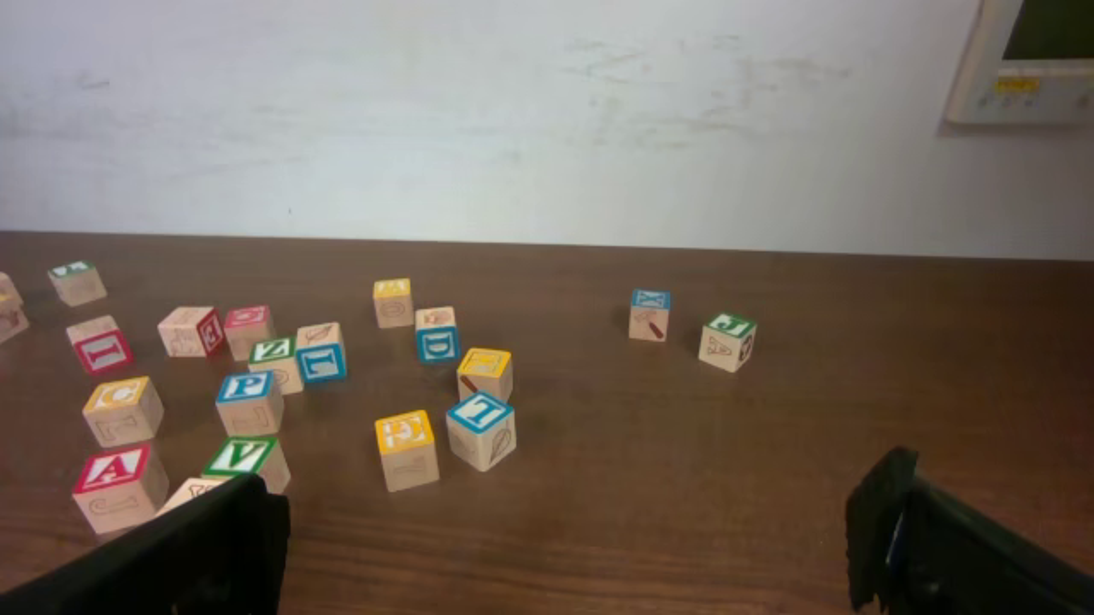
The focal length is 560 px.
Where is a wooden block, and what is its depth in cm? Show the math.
Position in the image: (481, 419)
Edge pixels: (454, 452), (512, 406)
Apparent size = √((512 − 454)² + (452 − 406)²) = 74 px
Physical size ≈ 4.6 cm
Depth = focal length × physical size ÷ apparent size = 560 × 4.6 ÷ 74 = 34.8 cm
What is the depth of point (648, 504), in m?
0.315
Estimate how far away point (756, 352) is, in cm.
44.7
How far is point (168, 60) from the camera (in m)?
0.577
